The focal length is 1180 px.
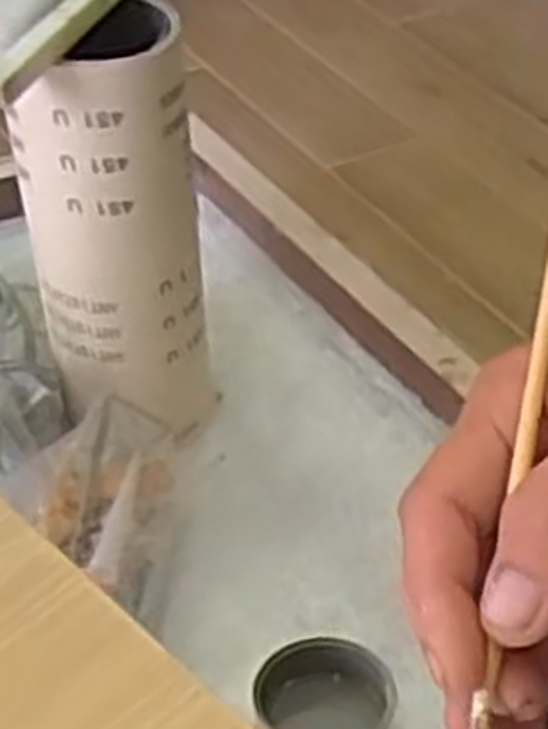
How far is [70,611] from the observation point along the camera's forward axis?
1.106ft

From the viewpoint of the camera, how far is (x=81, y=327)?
841 mm

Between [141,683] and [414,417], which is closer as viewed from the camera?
[141,683]

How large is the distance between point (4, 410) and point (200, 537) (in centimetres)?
15.7

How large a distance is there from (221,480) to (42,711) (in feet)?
1.890

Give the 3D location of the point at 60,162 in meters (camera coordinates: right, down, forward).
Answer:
(-0.127, -0.119, 0.755)

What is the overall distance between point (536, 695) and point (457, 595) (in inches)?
1.15

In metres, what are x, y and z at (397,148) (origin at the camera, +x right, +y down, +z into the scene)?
(0.207, -0.350, 1.993)

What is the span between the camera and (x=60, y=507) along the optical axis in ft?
2.533

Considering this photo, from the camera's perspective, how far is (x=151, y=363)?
852 millimetres

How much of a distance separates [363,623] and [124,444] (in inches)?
7.87

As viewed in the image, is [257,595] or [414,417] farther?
[414,417]

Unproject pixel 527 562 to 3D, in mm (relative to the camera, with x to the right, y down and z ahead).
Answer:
(55, 43, 250)

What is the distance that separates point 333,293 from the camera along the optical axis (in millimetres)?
1035

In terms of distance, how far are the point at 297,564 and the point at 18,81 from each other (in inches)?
13.94

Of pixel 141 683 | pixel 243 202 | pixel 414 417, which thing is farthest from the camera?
pixel 243 202

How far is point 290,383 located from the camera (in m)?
0.983

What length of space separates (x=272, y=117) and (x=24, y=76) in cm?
142.3

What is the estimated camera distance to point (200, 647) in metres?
0.756

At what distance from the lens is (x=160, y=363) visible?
0.856 meters

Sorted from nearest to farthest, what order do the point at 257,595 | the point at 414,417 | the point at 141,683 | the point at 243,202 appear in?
the point at 141,683
the point at 257,595
the point at 414,417
the point at 243,202

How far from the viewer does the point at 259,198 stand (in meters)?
1.120
